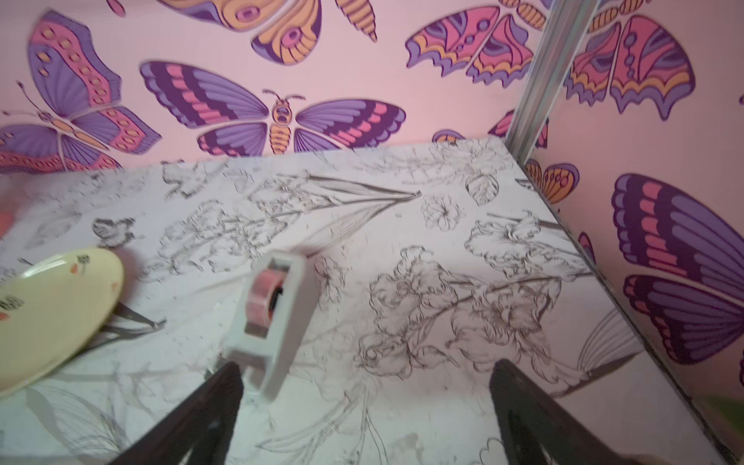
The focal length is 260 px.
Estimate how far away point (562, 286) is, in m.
0.277
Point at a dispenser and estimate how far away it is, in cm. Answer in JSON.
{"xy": [274, 322], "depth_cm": 22.6}
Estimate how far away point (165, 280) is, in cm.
30.6
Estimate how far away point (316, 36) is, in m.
0.355
